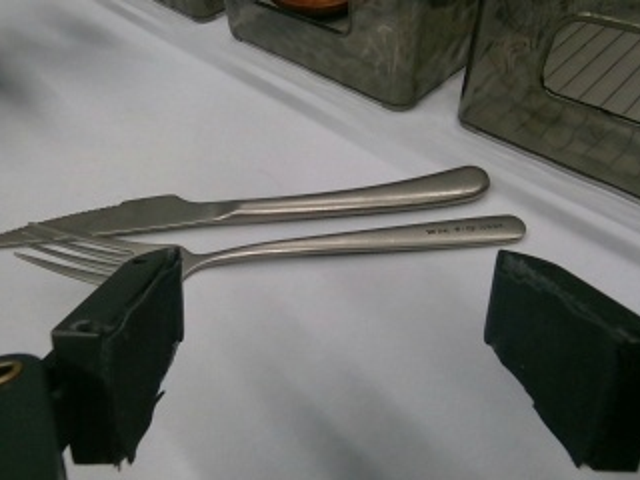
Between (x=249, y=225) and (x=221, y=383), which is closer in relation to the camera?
(x=221, y=383)

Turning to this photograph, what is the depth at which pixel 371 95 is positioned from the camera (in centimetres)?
23.2

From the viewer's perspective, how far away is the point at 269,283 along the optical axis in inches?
6.51

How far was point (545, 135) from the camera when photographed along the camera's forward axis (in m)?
0.19

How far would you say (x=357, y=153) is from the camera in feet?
0.69

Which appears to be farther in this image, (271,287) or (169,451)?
(271,287)

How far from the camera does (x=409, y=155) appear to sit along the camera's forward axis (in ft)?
0.67

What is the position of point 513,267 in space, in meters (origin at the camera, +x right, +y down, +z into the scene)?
(0.039, 0.006, 0.092)

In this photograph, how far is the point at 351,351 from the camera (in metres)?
0.15

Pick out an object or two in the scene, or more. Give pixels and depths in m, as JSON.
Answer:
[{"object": "knife", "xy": [269, 209], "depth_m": 0.185}, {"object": "fork", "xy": [289, 247], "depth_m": 0.174}]

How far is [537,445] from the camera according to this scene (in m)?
0.12

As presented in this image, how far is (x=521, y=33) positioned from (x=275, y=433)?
0.17m

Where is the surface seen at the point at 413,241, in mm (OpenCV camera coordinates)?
(36, 0, 171)

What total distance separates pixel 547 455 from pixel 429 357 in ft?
0.13

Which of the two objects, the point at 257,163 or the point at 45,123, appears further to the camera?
the point at 45,123

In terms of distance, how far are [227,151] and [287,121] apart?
3.7 centimetres

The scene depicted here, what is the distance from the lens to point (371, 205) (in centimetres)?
18.4

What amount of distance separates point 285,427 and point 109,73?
0.861 feet
